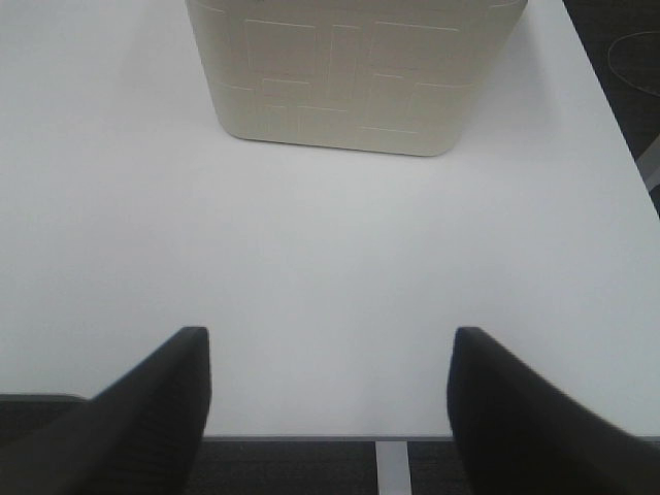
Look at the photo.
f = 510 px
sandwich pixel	Not in frame
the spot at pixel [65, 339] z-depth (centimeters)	35.7
